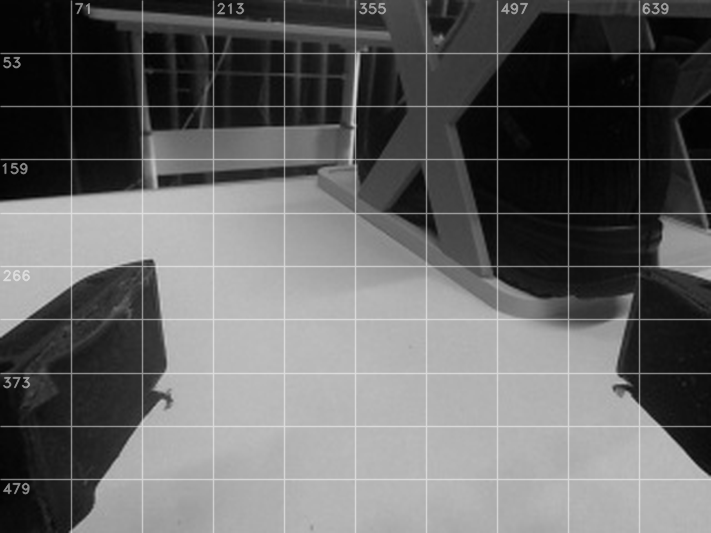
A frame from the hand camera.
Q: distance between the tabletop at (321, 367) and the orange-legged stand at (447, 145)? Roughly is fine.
roughly 15cm

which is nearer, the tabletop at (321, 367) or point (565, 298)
the tabletop at (321, 367)

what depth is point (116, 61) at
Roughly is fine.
roughly 150cm

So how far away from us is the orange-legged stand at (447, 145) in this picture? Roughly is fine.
roughly 28cm

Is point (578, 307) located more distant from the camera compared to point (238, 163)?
no

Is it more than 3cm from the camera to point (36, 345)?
yes

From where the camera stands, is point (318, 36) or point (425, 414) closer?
point (425, 414)

